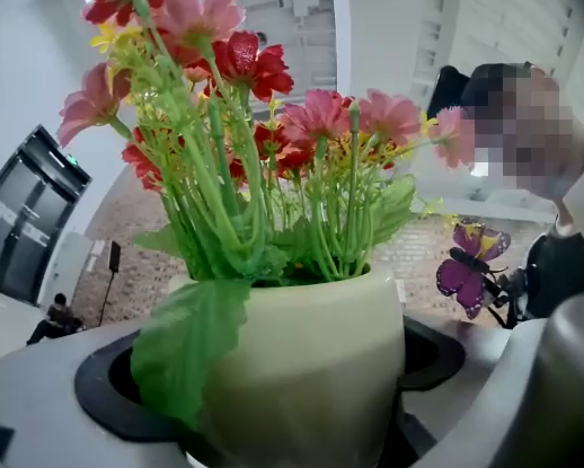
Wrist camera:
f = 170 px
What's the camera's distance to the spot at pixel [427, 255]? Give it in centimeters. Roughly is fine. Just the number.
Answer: 154
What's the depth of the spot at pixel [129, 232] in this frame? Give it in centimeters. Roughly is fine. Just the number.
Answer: 216
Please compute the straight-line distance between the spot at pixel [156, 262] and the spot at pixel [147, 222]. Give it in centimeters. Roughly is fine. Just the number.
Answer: 85
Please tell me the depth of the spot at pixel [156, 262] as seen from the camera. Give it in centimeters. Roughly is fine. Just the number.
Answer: 184
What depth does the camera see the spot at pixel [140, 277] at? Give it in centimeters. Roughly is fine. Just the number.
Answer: 175
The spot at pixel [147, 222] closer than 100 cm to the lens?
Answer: nope
